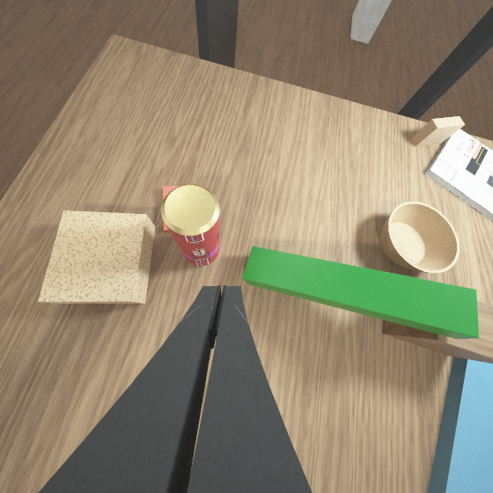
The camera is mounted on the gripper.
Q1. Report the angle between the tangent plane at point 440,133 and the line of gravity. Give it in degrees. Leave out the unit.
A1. 0

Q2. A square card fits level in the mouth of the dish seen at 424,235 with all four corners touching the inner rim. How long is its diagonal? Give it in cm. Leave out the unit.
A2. 11

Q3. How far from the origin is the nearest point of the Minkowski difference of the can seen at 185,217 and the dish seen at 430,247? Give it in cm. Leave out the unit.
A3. 25

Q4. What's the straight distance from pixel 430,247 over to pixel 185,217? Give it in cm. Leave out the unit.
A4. 40

